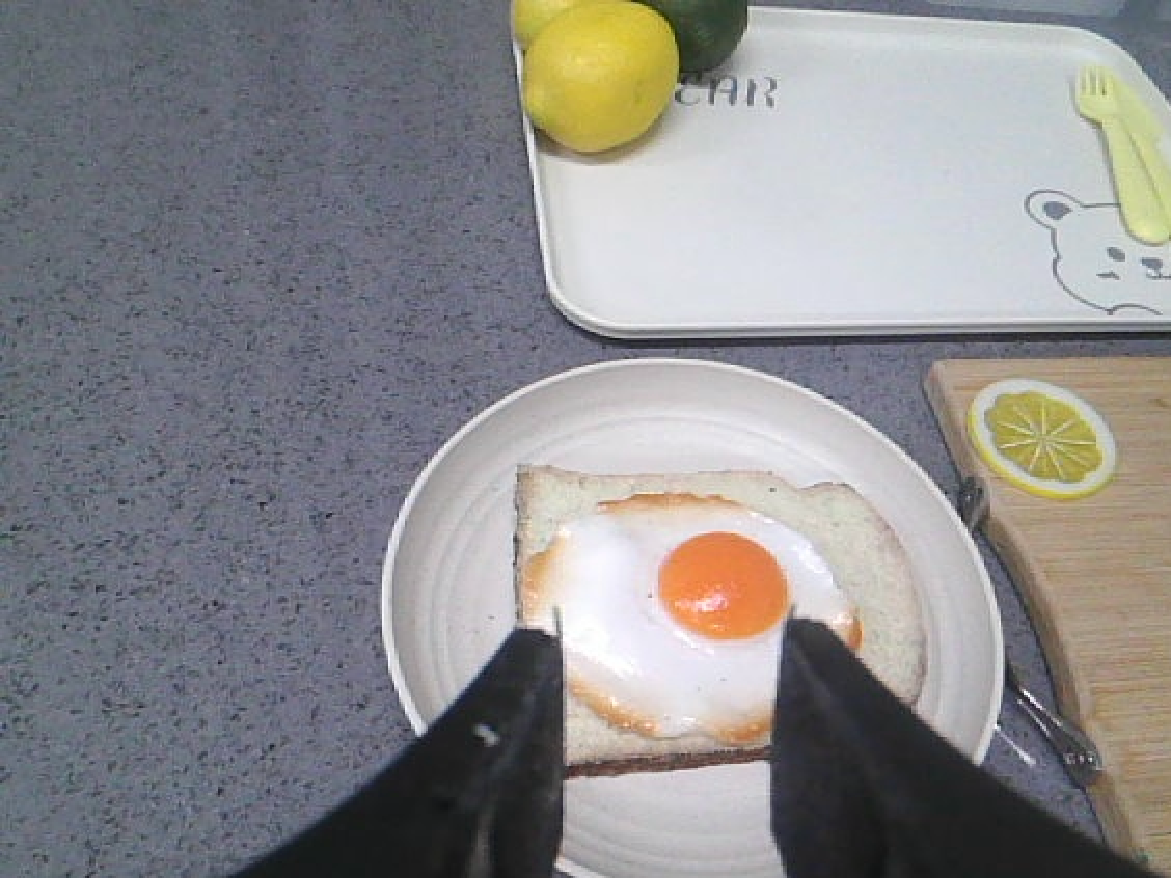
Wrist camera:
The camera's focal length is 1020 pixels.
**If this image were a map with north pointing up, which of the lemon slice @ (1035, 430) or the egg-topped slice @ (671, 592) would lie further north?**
the lemon slice

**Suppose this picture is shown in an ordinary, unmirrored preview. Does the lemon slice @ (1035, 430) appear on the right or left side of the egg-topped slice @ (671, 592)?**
right

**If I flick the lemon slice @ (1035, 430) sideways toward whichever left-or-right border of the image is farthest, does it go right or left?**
left

